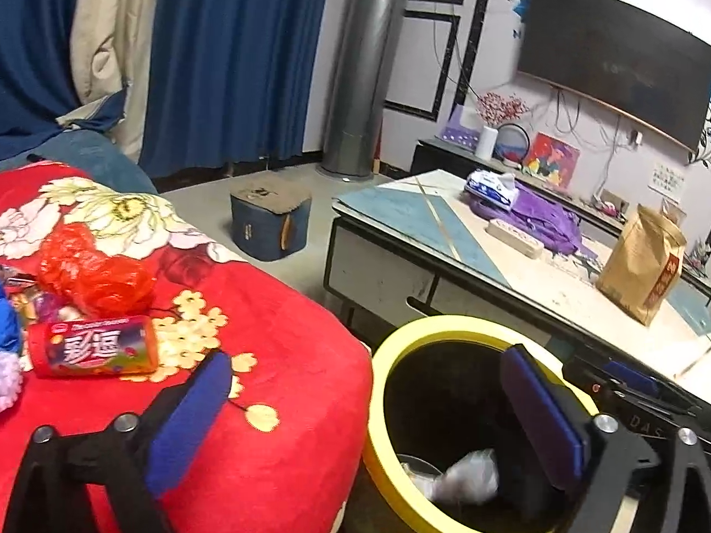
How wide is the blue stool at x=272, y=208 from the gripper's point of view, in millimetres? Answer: 314 mm
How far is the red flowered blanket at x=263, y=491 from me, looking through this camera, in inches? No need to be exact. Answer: 5 in
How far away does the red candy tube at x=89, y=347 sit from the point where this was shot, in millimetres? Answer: 142 mm
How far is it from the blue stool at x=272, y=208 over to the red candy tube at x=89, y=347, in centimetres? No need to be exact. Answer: 110 cm
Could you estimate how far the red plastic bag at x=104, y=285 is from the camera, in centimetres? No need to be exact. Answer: 17 cm
